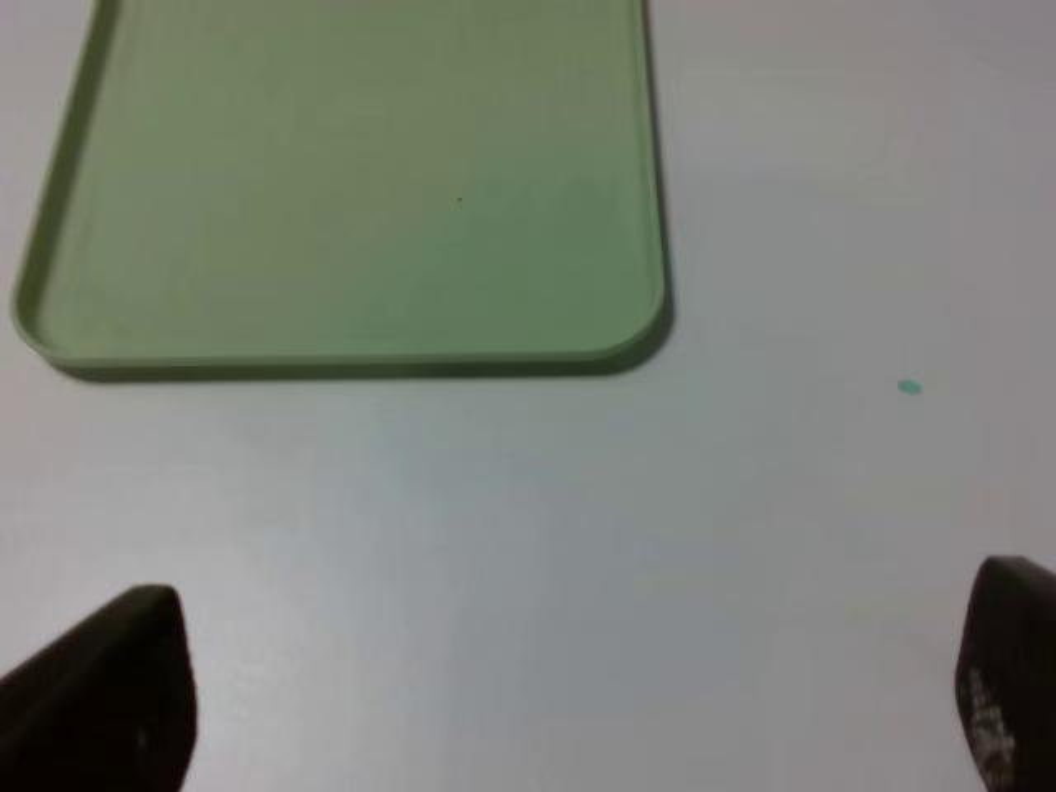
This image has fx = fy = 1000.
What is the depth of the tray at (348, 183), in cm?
43.4
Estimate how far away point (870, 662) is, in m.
0.34
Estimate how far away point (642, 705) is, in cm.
33.9
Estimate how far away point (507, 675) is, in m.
0.34
